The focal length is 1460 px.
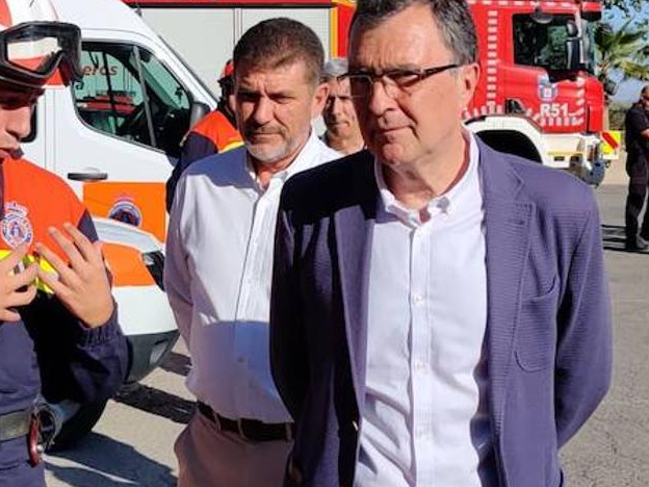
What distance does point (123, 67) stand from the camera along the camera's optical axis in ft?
34.9

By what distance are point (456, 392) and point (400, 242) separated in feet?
0.94

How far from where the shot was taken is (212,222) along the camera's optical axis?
3582mm

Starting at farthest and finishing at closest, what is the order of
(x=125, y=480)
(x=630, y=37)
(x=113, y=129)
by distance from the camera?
(x=630, y=37), (x=113, y=129), (x=125, y=480)

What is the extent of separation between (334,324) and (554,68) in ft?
56.8

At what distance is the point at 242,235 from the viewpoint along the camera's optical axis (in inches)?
140

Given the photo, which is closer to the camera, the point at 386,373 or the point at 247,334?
the point at 386,373

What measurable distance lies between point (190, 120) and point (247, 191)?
7015 mm

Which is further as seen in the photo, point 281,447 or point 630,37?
point 630,37

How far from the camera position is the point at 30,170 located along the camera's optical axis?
2930mm

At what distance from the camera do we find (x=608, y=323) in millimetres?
2744

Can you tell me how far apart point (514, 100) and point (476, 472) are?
16759 millimetres

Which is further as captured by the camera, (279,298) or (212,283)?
(212,283)

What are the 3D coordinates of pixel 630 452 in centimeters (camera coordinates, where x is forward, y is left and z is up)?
(764, -161, -109)

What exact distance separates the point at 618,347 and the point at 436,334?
8.19 m

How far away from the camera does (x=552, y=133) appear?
63.1 ft

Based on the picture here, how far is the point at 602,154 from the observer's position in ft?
63.9

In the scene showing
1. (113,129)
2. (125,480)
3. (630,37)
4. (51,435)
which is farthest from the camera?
(630,37)

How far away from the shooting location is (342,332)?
262 cm

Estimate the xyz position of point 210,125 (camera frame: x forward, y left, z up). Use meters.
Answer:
(7.02, 0.54, 0.56)

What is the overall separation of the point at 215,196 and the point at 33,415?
95 cm

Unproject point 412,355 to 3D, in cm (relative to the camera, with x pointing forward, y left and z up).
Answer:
(260, -16, -20)

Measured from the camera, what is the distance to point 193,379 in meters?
3.65
